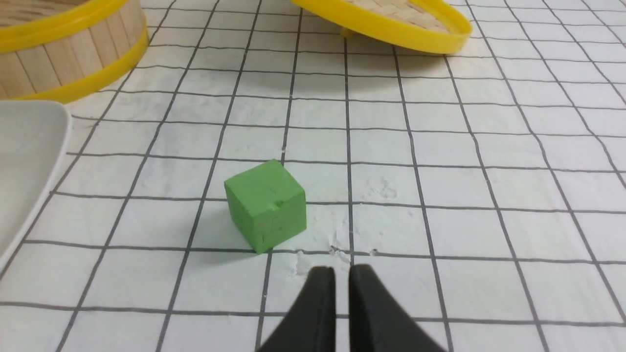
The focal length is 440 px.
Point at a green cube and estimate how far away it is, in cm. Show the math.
Location: (266, 198)
Edges: (249, 170), (286, 239)
Span in pixels = √((286 − 249)² + (239 − 170)²) = 78 px
Physical span ≈ 4.6 cm
Depth = focal length × physical span / span in pixels = 440 × 4.6 / 78 = 25.9 cm
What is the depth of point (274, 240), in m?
0.26
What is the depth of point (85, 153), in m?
0.32
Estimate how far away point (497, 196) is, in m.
0.30
